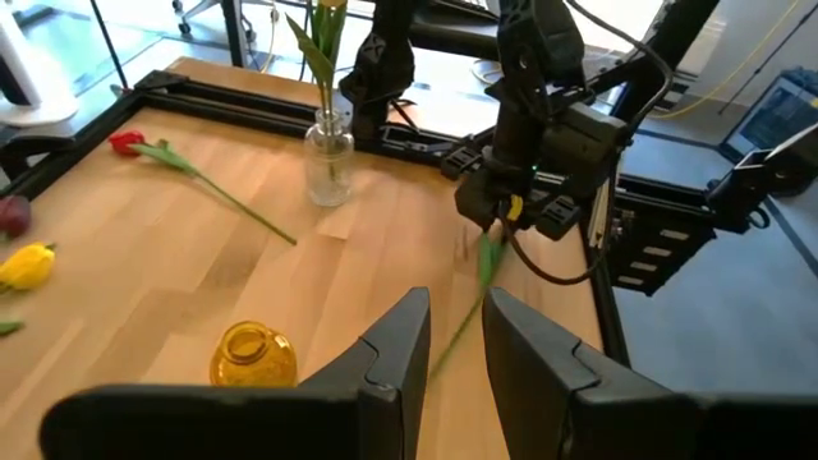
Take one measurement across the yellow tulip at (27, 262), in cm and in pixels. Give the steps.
Actual span ≈ 4.4 cm
Opposite edges: (27, 245), (27, 289)
Apparent span = 289 − 245 = 44 px
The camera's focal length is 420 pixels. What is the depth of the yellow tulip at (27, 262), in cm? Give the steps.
Distance from the camera = focal length × actual span / apparent span = 420 × 4.4 / 44 = 42.0 cm
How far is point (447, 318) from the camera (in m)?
0.485
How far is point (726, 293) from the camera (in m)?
1.857
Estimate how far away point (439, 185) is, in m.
0.650
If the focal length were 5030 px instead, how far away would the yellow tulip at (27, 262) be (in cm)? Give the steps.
Distance from the camera = focal length × actual span / apparent span = 5030 × 4.4 / 44 = 503.0 cm
